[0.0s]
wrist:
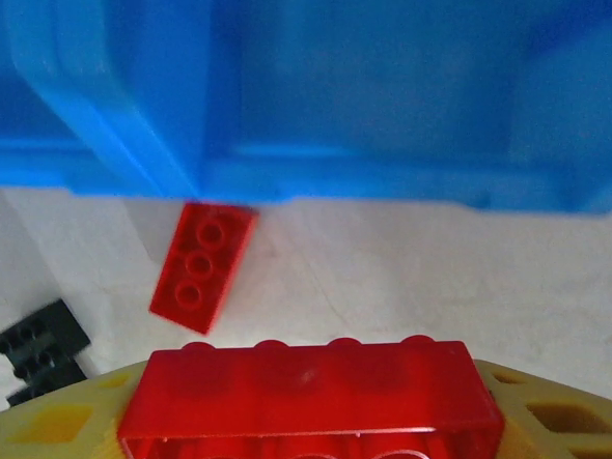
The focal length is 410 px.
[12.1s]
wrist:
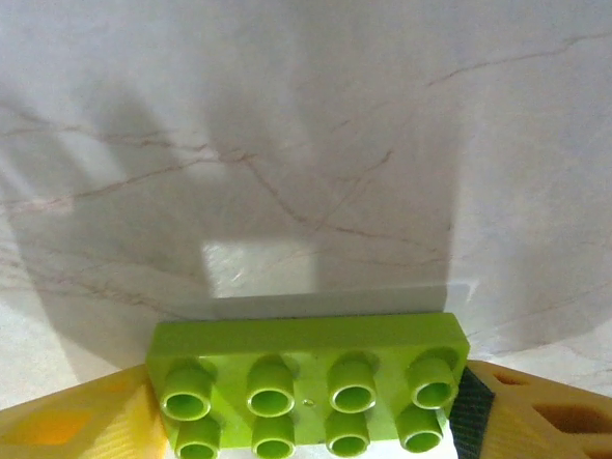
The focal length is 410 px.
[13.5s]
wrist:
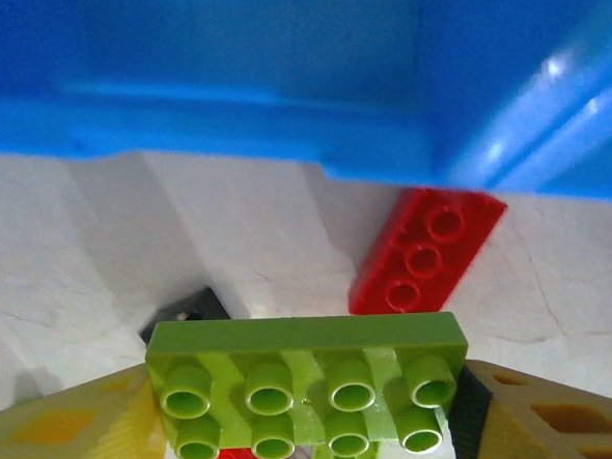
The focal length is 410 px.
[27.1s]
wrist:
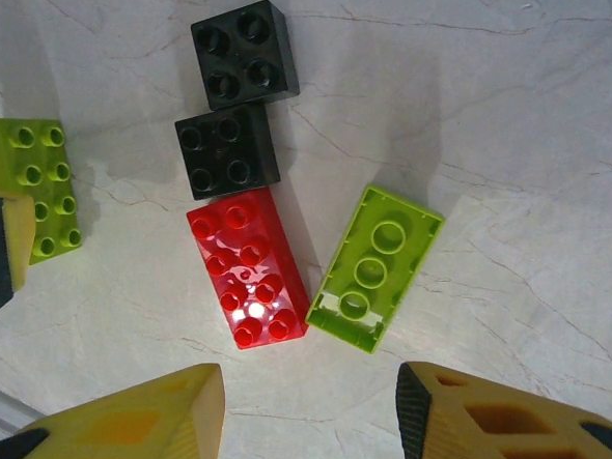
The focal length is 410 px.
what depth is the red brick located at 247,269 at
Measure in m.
0.165

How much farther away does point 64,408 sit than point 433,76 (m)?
0.086

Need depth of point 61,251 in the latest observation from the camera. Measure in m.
0.192

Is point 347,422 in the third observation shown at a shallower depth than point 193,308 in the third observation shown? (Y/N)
Y

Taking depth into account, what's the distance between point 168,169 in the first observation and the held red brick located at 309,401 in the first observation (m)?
0.092

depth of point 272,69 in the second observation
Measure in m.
0.061

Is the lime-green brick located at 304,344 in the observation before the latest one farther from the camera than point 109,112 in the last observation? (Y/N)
N

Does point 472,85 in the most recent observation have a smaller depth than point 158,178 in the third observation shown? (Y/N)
Y

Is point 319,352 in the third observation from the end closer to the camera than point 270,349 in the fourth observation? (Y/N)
Y

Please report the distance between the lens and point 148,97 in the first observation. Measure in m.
0.111

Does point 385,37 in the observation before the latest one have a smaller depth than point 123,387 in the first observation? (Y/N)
N

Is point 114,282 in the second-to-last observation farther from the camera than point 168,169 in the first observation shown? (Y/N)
Y

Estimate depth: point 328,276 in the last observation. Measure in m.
0.164

